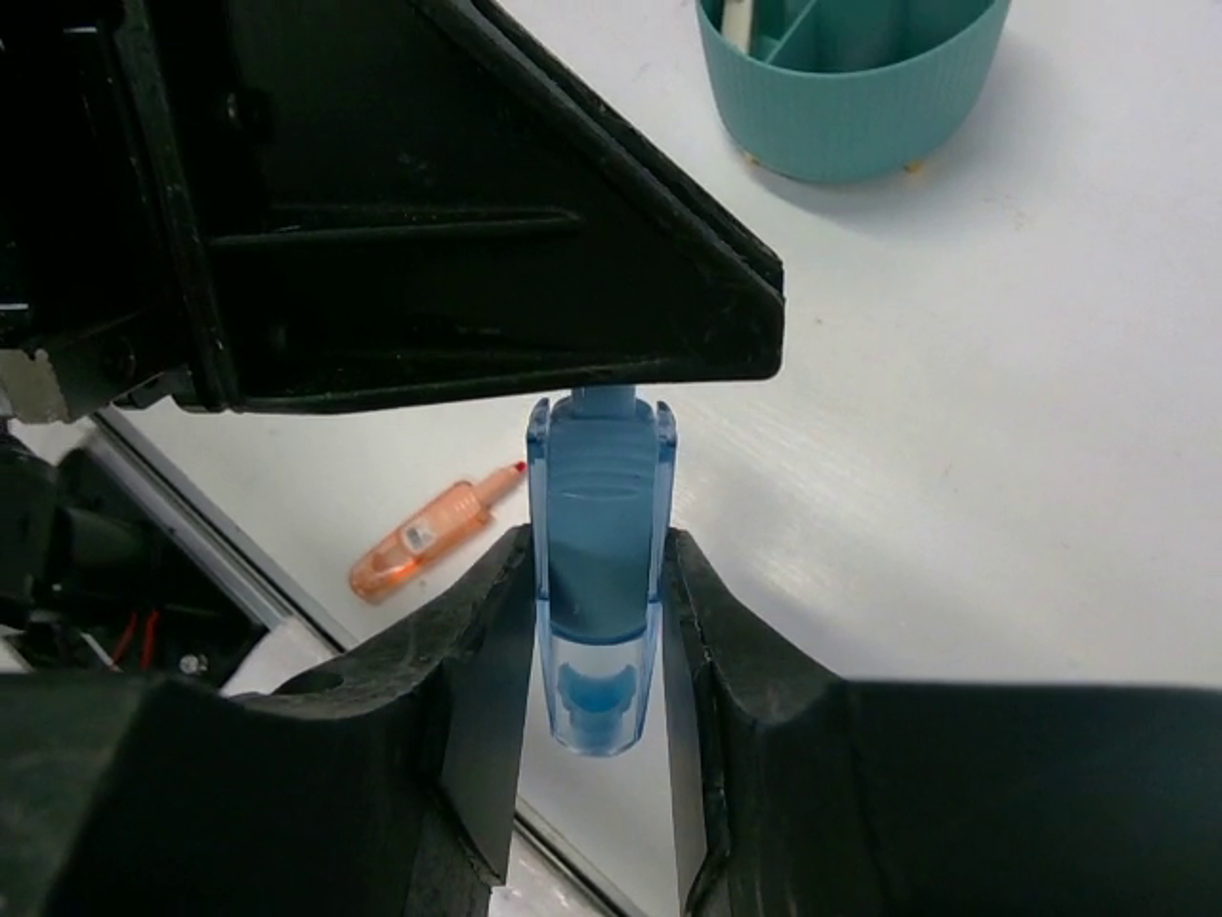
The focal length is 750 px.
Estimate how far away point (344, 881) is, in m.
0.06
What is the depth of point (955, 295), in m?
0.38
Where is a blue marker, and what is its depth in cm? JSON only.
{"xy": [600, 449], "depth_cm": 13.0}
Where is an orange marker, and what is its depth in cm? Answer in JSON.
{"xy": [461, 511], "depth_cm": 39.4}
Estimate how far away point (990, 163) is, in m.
0.40
